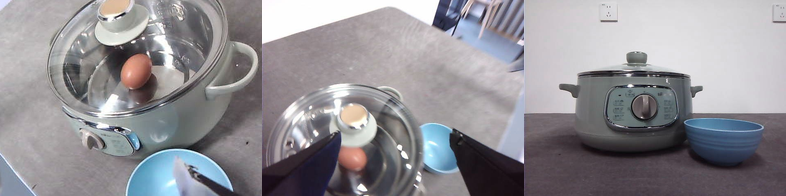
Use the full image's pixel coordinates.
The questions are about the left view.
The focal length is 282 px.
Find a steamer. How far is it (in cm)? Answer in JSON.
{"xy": [166, 118], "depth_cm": 32.2}
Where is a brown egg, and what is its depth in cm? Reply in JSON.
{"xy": [136, 71], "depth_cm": 40.8}
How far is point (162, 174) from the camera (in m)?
0.376
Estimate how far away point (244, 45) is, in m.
0.318
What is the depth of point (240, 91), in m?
0.424
